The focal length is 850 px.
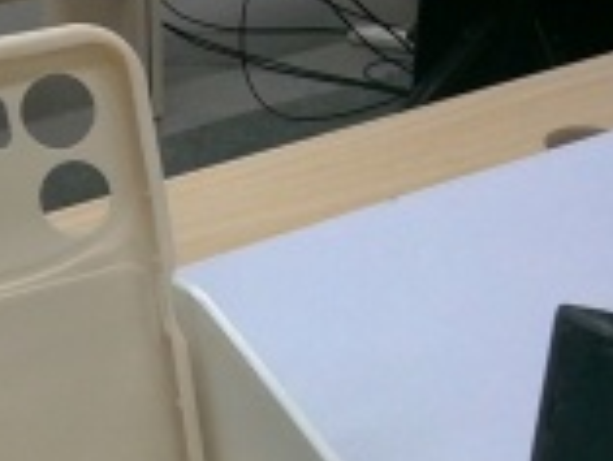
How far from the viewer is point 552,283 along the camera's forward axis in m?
0.405

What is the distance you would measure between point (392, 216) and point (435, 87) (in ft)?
3.920

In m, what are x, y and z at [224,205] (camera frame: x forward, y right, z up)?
(0.464, -0.046, 0.014)

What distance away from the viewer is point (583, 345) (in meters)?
0.085

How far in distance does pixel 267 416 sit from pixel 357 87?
5.996 ft

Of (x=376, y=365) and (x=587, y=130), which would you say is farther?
(x=587, y=130)

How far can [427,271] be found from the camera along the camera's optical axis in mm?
399

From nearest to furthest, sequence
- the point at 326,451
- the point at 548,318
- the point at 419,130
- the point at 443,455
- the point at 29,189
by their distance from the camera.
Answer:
the point at 326,451 → the point at 29,189 → the point at 443,455 → the point at 548,318 → the point at 419,130

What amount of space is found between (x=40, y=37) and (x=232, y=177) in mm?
299

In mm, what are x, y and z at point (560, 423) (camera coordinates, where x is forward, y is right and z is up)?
(88, 24, -19)

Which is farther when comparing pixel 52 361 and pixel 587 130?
pixel 587 130

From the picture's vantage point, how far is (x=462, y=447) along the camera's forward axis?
1.047 ft

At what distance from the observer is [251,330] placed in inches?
14.00

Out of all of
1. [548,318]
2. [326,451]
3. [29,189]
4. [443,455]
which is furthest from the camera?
[548,318]

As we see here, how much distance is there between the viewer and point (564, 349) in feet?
0.286

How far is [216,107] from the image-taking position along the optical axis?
1.871 m

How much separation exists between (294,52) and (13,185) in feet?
6.374

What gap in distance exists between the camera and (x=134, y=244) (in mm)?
209

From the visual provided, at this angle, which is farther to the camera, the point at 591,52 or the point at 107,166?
the point at 591,52

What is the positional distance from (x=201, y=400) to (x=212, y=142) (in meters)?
1.544

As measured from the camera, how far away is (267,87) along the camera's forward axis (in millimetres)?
1965

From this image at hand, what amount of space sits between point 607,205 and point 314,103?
1.473 metres

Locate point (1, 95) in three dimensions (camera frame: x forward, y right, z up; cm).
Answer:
(19.0, -7.1, 3.2)
